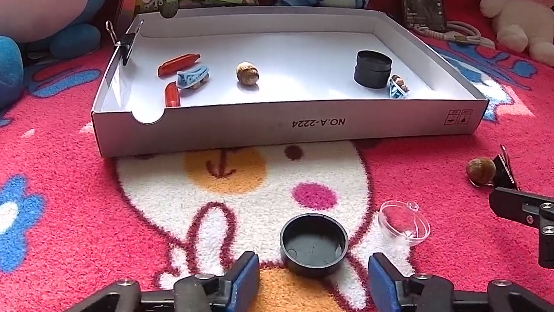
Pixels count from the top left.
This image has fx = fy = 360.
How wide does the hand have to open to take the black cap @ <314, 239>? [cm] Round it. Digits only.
3
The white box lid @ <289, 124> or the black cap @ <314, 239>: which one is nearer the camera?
black cap
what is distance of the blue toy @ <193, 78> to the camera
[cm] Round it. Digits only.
28
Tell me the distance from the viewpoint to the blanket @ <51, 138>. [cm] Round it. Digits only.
22
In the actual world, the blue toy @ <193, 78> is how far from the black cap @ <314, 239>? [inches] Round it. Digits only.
7
